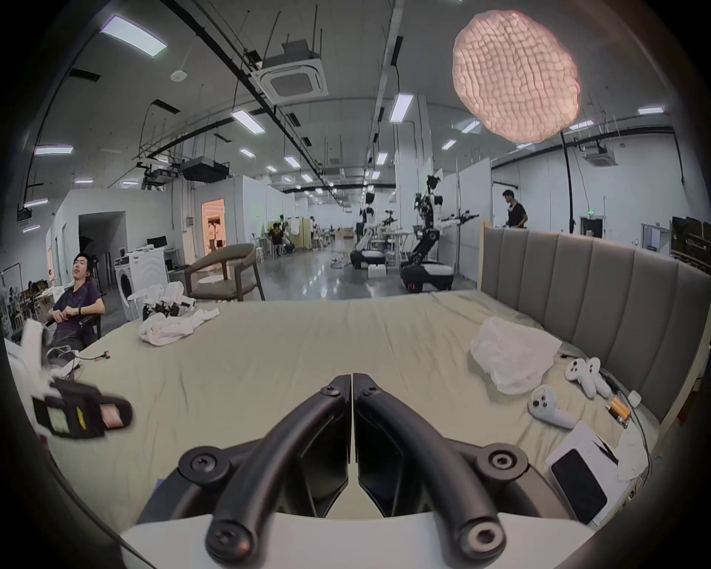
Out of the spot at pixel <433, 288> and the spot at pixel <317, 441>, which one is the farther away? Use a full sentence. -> Looking at the spot at pixel <433, 288> and the spot at pixel <317, 441>, the one further back is the spot at pixel <433, 288>.
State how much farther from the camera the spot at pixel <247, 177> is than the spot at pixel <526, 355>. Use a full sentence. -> The distance from the camera to the spot at pixel <247, 177> minus the distance to the spot at pixel <526, 355> comes out to 5.69 metres.
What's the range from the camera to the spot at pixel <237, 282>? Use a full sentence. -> Looking through the camera, the spot at pixel <237, 282> is about 1.33 metres away.
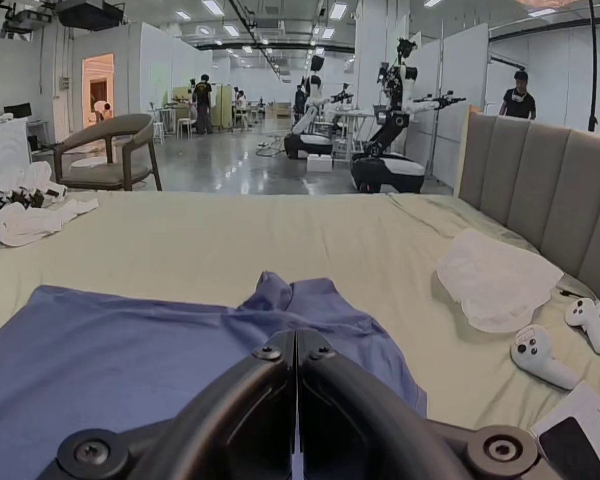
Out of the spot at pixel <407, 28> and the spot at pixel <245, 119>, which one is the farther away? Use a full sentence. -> Looking at the spot at pixel <407, 28> and the spot at pixel <245, 119>, the one further back is the spot at pixel <245, 119>.
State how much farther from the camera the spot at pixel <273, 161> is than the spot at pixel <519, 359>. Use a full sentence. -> The distance from the camera to the spot at pixel <273, 161> minus the distance to the spot at pixel <519, 359> comes out to 3.71 metres.
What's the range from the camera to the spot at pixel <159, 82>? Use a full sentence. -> Looking through the camera, the spot at pixel <159, 82> is about 6.03 metres away.
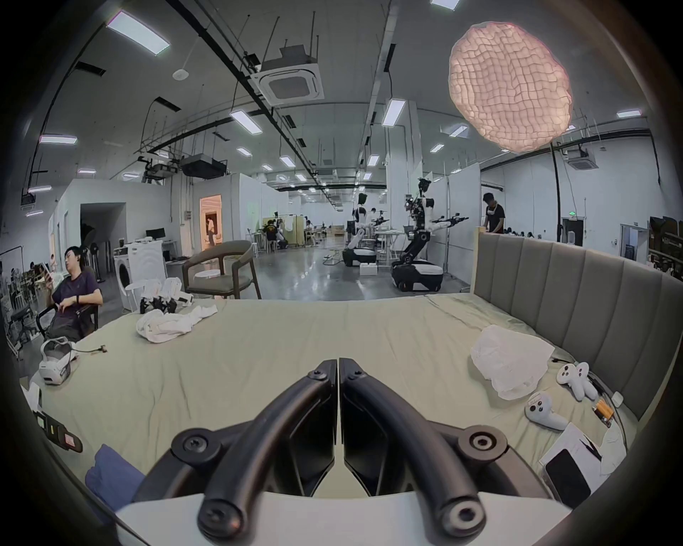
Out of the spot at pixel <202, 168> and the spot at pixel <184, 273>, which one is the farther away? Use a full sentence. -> Looking at the spot at pixel <202, 168> and the spot at pixel <184, 273>, the one further back is the spot at pixel <202, 168>.
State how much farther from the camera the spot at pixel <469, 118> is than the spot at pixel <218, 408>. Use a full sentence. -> The distance from the camera to the spot at pixel <469, 118> minus the distance to the spot at pixel <218, 408> comes out to 0.57 metres.
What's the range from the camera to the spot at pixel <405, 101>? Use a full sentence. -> Looking through the camera, the spot at pixel <405, 101> is about 2.85 metres away.
